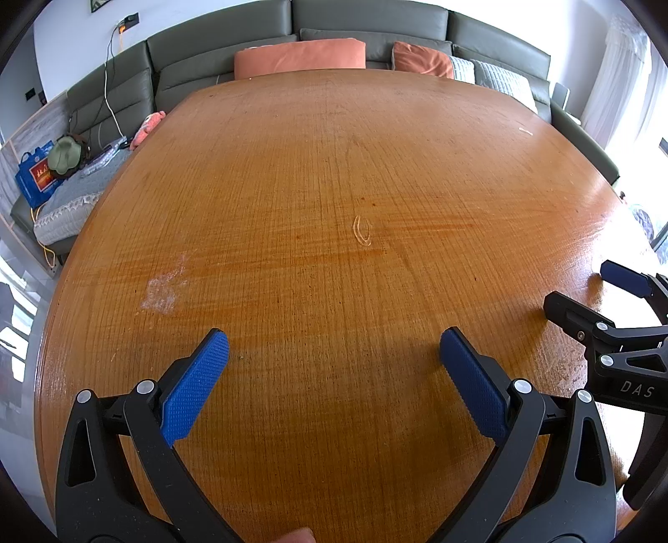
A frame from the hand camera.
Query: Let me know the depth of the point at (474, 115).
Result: 29.5 centimeters
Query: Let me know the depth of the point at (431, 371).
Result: 10.6 centimeters
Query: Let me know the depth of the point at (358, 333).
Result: 11.8 centimeters
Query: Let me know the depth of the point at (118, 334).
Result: 11.0 centimeters
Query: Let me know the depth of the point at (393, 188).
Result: 17.8 centimeters
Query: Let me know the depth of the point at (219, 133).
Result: 24.0 centimeters
